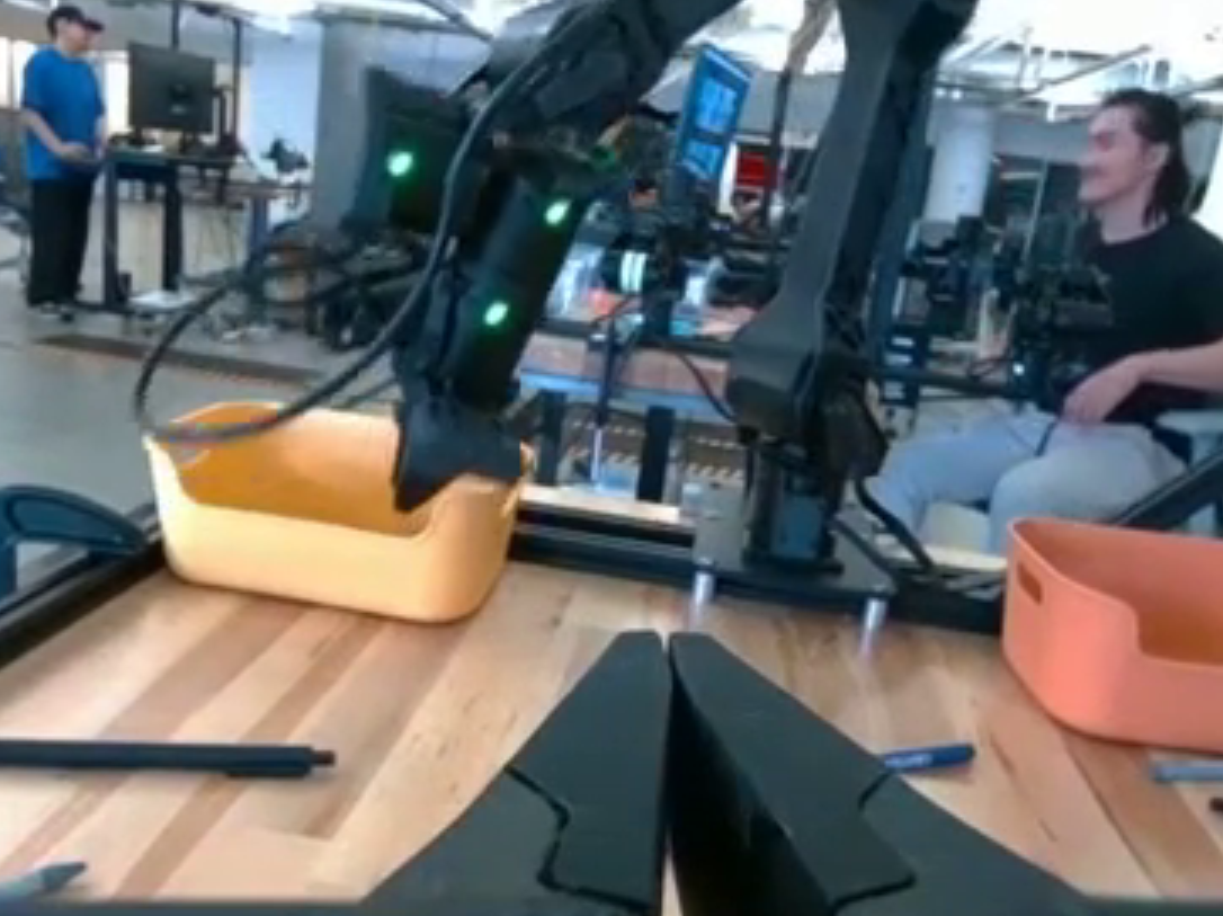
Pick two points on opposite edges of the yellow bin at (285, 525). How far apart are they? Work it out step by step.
Physical span ≈ 19.4 cm
Edges: (154, 476), (507, 538)
Apparent span = √((507 - 154)² + (538 - 476)²) = 358 px
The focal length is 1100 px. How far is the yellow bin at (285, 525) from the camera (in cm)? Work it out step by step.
Depth = focal length · physical span / apparent span = 1100 · 19.4 / 358 = 59.6 cm
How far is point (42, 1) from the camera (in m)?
4.434
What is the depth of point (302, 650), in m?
0.546
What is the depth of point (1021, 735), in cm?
54.6
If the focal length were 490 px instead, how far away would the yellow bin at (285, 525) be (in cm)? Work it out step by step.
Depth = focal length · physical span / apparent span = 490 · 19.4 / 358 = 26.6 cm
